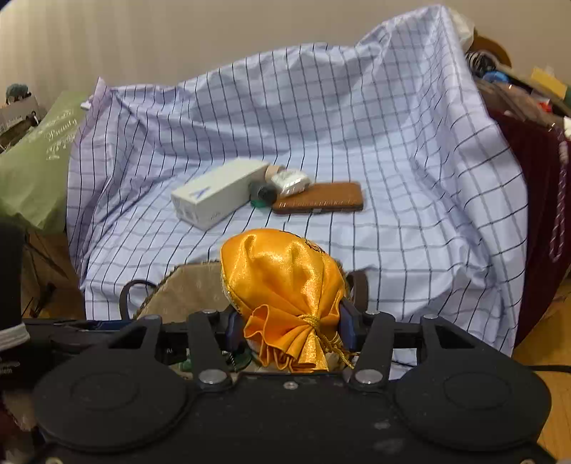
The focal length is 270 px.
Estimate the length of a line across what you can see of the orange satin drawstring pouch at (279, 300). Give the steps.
Actual size ≈ 5.0 cm
Edge pixels: (230, 300), (342, 300)
Size in the image = 342 − 230 = 112 px
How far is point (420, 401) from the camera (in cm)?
4.5
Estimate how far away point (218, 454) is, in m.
0.034
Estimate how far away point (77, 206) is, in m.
0.421
